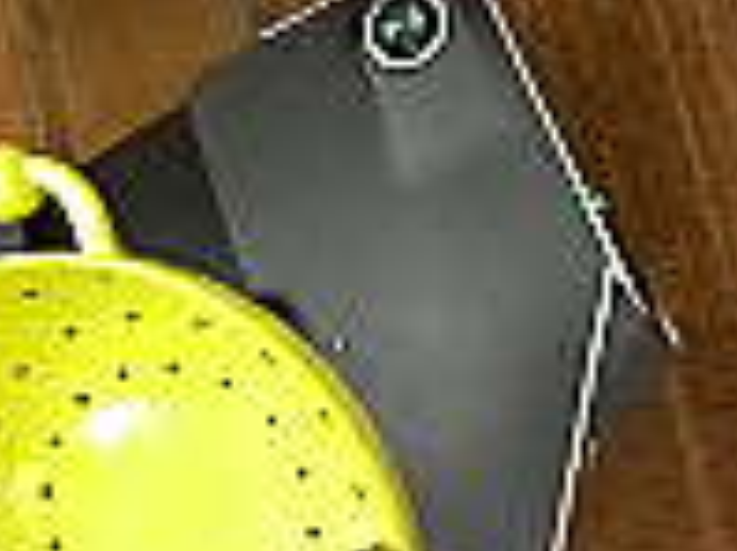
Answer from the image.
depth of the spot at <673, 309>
26.4 inches
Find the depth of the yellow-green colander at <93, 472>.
6.0 inches
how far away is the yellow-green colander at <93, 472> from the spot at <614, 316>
12.8 inches
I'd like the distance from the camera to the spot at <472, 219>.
16.7 inches
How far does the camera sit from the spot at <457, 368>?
16.6 inches
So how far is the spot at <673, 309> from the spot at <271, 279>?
16.2 inches
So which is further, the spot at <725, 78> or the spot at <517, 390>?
the spot at <725, 78>
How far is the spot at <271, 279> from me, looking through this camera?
17.9 inches
